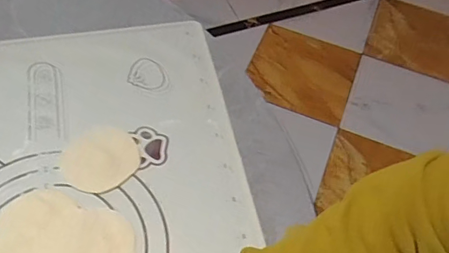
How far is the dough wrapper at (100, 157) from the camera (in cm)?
56.2
